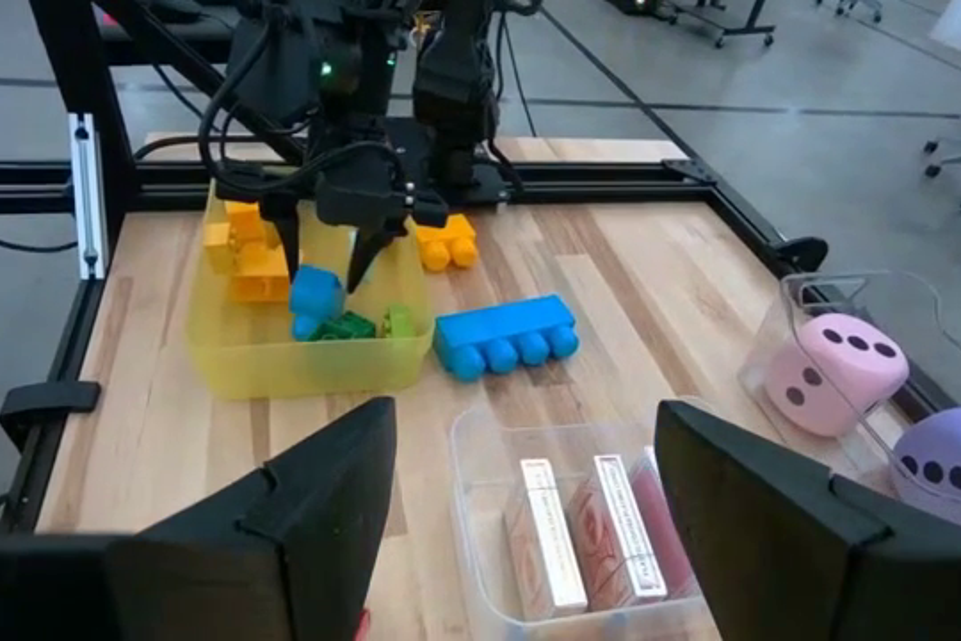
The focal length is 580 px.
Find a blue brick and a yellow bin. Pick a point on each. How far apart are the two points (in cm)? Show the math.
Blue brick: pixel (515, 332), depth ≈ 51.6 cm
Yellow bin: pixel (253, 364), depth ≈ 42.5 cm
Difference across the image ≈ 20.0 cm
Depth difference = 51.6 - 42.5 = 9.1 cm
Total distance = √(difference across the image² + depth difference²) = √(20.0² + 9.1²) = 22.0 cm
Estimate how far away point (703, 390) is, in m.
0.543
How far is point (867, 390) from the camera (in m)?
0.470
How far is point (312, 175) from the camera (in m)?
0.419
